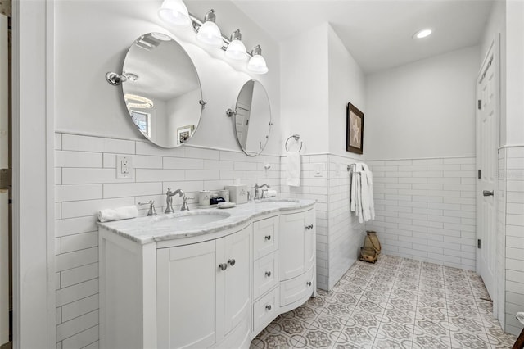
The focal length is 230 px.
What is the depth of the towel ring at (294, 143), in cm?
246.8
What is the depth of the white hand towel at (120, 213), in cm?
121.0
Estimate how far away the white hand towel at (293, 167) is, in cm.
241.6
